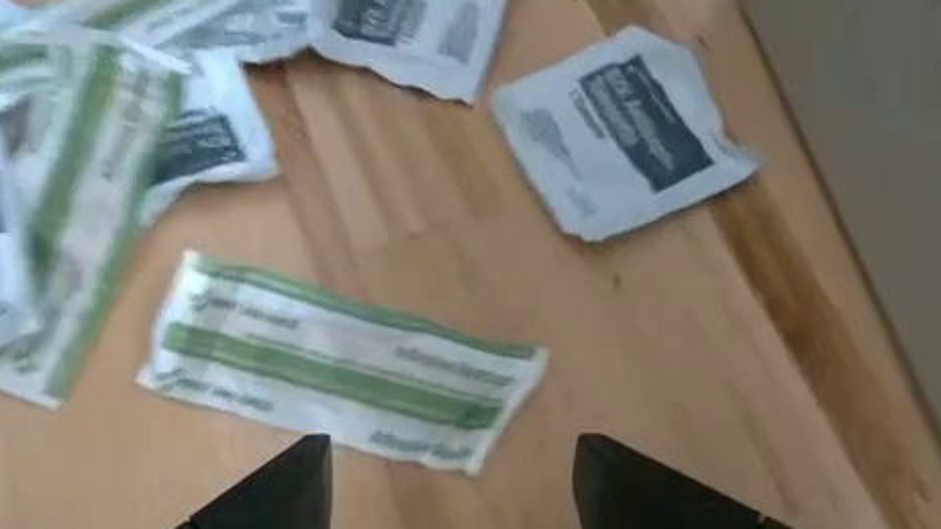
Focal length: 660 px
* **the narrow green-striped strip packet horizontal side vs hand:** left
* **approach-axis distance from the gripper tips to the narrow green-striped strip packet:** 4.4 centimetres
